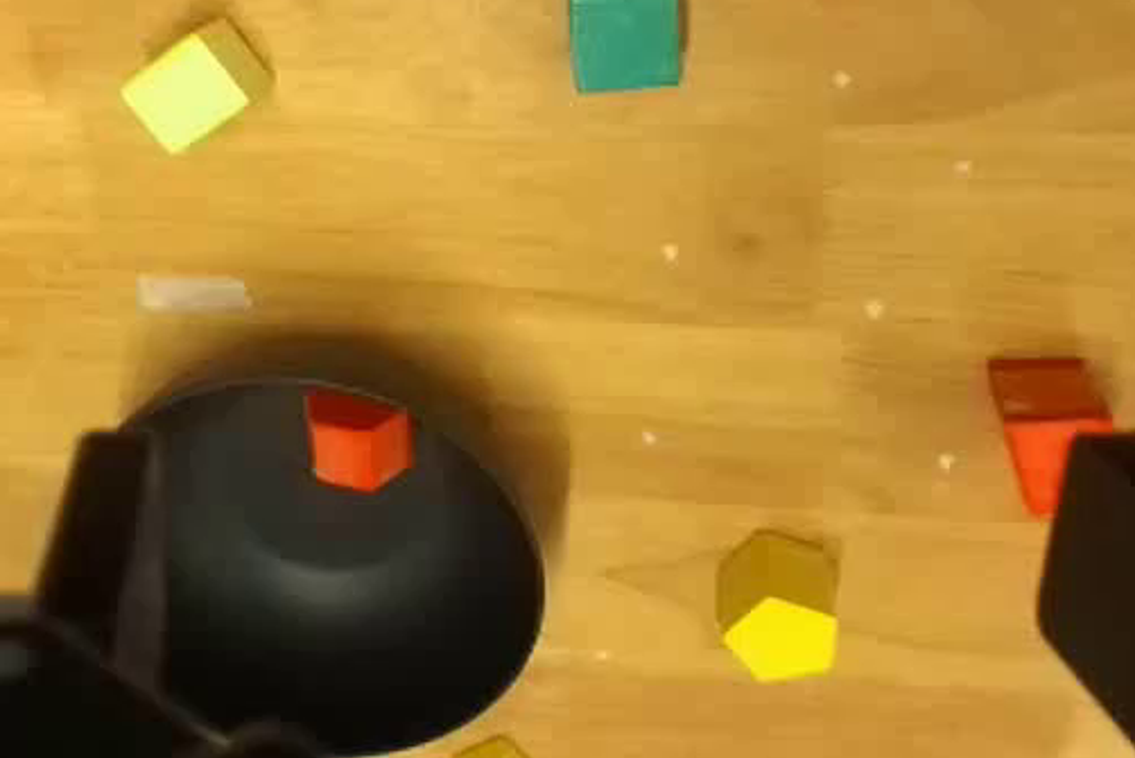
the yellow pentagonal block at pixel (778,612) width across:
4.3 centimeters
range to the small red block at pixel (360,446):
57.8 centimeters
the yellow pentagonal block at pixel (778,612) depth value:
59.3 centimeters
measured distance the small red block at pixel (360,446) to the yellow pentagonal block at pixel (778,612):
16.2 centimeters
